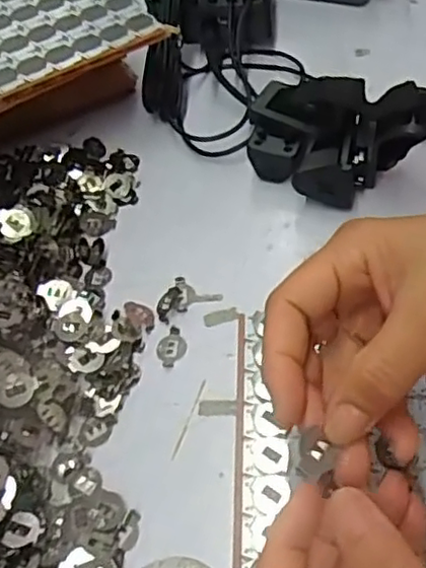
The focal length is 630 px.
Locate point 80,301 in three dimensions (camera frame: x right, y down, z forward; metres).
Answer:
(-0.073, 0.009, 0.375)

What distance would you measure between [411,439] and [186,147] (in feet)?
0.876

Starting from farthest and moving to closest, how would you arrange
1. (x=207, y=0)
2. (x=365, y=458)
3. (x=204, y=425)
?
(x=207, y=0)
(x=204, y=425)
(x=365, y=458)

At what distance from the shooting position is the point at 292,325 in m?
0.244

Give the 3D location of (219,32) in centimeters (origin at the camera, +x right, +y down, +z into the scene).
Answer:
(0.6, -19.2, 47.6)

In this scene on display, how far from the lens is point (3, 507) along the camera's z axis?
1.009 ft

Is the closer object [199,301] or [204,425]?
[204,425]

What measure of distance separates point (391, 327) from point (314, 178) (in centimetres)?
16.4

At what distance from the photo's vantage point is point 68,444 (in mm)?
339

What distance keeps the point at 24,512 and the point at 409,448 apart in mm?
182

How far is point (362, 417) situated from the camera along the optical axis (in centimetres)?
23.5

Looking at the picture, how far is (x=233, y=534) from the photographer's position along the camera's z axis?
303 mm

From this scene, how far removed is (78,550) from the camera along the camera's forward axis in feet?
0.993

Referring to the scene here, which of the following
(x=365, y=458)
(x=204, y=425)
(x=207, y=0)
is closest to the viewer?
(x=365, y=458)

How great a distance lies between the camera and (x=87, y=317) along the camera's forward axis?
1.215 feet

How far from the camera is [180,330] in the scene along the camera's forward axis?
1.200 ft

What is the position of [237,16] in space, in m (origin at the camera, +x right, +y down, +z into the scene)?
(0.019, -0.202, 0.468)

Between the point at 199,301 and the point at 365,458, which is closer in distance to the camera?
the point at 365,458

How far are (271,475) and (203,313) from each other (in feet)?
0.333

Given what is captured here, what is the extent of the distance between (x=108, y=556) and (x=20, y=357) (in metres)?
0.109

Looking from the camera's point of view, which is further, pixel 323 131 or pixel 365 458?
pixel 323 131

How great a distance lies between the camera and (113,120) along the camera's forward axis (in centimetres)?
46.8

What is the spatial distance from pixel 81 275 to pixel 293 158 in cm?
14.9
